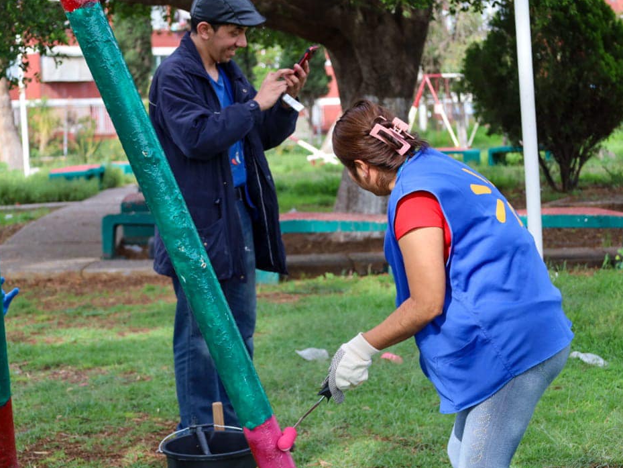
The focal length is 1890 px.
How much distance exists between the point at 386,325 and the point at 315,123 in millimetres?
71383

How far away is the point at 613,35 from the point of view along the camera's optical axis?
79.5 ft

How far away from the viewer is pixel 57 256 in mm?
19261

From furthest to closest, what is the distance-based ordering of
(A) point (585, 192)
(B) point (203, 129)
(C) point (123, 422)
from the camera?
1. (A) point (585, 192)
2. (C) point (123, 422)
3. (B) point (203, 129)

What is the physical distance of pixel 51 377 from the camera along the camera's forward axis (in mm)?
10482

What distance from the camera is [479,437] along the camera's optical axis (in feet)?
15.6

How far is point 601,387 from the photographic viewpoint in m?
8.73

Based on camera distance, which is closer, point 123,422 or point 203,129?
point 203,129

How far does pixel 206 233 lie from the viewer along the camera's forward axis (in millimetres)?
6630

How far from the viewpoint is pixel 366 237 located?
19351mm

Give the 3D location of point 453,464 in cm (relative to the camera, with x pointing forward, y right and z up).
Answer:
(512, 39, -63)

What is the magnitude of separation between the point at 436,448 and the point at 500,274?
9.87 ft

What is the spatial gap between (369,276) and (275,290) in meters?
0.84

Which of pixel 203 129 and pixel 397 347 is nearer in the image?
pixel 203 129

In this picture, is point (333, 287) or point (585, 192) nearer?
point (333, 287)

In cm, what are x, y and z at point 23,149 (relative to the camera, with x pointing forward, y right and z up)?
(4279, -651, 191)

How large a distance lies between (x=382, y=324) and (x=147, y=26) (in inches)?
2278

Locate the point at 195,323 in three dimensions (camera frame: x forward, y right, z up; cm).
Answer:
(685, -42, -32)

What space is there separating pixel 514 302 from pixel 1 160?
148 feet

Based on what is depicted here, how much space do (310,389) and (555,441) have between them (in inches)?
83.7

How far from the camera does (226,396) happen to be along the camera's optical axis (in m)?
7.45

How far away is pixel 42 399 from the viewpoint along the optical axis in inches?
374

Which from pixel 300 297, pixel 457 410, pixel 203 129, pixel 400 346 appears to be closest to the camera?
pixel 457 410
